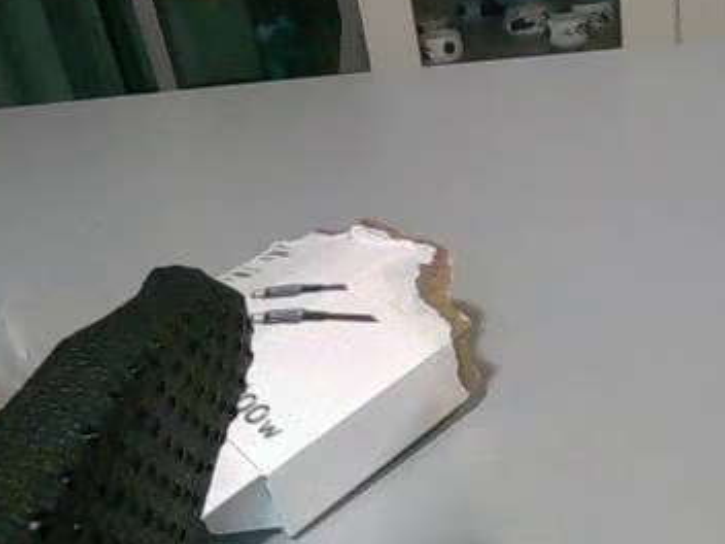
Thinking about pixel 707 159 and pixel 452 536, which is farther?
pixel 707 159

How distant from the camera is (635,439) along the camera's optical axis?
7.96 inches

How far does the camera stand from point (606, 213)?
32.2 cm

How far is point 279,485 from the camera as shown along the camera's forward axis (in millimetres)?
204

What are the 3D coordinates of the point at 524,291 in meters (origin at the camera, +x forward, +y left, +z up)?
(0.280, -0.056, -0.007)

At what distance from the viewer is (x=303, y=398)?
21.6 cm

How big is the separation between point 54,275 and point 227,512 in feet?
0.668

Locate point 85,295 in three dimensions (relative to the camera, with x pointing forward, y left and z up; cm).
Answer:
(34.4, 10.8, -0.9)

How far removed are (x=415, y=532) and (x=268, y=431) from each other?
0.044 meters

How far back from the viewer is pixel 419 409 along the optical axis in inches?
8.80

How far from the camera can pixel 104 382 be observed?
0.075 m

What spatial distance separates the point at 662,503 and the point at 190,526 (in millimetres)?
128

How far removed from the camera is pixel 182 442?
0.279 ft

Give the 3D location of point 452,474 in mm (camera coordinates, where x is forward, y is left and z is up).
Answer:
(209, -23, -51)

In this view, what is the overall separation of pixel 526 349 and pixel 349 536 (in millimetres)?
82

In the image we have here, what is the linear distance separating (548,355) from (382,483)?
0.066m

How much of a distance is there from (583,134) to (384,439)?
0.251m

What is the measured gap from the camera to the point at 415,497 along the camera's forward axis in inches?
8.07

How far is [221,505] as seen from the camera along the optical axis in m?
0.202

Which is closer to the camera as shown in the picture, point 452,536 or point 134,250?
point 452,536

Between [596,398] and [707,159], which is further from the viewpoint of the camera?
[707,159]

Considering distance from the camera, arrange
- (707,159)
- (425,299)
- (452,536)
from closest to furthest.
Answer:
1. (452,536)
2. (425,299)
3. (707,159)

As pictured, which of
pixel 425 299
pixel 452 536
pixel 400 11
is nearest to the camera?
pixel 452 536
